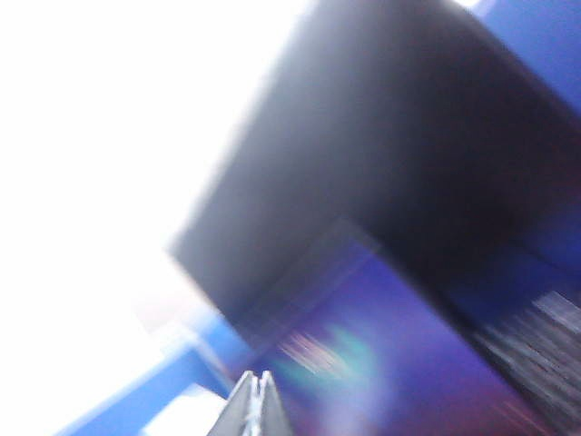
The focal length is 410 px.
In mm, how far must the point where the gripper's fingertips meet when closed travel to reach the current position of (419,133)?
400

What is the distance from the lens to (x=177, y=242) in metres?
0.77

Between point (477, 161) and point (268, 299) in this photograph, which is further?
point (268, 299)

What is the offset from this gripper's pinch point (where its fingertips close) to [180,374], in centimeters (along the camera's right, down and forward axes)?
(-28.3, 36.2, 95.3)

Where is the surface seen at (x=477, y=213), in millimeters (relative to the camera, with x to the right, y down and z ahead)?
(195, -3, 446)

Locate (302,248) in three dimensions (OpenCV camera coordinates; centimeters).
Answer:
(1.0, 4.6, 60.2)

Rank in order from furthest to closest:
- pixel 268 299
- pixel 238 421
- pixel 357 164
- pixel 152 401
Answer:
pixel 152 401, pixel 268 299, pixel 357 164, pixel 238 421

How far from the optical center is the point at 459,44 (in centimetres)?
39.4

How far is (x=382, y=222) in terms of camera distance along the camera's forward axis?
1.683 feet

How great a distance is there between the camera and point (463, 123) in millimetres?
420

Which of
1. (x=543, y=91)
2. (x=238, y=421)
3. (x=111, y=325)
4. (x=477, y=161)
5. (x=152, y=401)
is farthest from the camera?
(x=111, y=325)

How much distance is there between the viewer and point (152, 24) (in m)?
1.54

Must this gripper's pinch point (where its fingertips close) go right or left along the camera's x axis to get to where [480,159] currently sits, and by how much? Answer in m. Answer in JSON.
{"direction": "right", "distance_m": 0.198}

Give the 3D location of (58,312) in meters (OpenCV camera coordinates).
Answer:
(-1.139, 0.462, 1.993)

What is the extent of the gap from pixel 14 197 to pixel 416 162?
75.92 inches

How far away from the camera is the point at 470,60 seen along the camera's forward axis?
39.4cm

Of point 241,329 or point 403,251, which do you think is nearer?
point 403,251

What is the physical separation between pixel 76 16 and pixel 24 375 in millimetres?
1489

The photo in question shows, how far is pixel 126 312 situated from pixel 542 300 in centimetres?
205.7

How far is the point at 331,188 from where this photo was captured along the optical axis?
53.5 centimetres

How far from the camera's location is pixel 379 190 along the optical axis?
0.50 m

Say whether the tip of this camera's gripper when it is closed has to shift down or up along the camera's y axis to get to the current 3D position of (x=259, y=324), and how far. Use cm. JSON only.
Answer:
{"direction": "down", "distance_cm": 15.1}

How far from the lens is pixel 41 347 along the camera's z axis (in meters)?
1.87

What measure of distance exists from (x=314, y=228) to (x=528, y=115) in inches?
11.45

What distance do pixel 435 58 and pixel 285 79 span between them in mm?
183

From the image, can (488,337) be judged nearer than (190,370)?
Yes

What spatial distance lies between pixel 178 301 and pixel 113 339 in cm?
40.1
